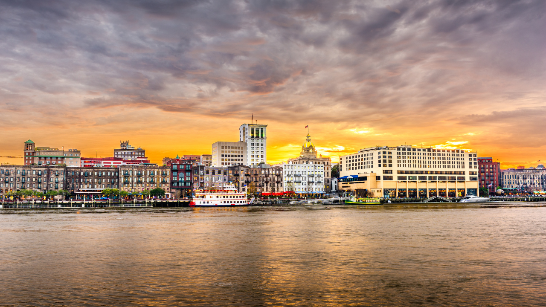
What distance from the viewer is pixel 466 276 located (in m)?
30.1

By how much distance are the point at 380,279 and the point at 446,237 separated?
26.3 metres

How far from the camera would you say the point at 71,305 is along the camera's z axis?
24.0m

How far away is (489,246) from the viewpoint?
44.3 metres

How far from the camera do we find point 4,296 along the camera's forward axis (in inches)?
1011

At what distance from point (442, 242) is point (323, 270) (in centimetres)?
2042

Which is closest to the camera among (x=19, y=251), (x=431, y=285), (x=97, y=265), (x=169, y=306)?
(x=169, y=306)

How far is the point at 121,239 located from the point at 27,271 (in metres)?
19.3

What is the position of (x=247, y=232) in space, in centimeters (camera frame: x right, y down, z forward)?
(-355, 1087, 5925)

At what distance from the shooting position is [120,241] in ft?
163

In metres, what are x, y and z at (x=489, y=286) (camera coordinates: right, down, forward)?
(13.67, 8.42, 27.23)

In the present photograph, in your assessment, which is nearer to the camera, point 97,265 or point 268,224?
point 97,265

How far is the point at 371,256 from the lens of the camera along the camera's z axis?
126 ft

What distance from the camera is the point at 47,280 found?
98.0 ft

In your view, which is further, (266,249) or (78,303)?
(266,249)

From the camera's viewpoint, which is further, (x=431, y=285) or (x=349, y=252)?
(x=349, y=252)

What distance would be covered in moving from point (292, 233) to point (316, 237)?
6333 millimetres

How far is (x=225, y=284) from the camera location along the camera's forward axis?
2855 cm

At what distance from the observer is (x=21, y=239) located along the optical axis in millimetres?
51812

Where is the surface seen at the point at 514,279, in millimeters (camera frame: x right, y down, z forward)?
(16368, 8509, 29203)

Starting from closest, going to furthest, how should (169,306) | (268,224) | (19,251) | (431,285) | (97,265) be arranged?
(169,306) < (431,285) < (97,265) < (19,251) < (268,224)

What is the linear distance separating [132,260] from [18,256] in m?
11.5

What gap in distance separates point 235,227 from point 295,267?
113 ft
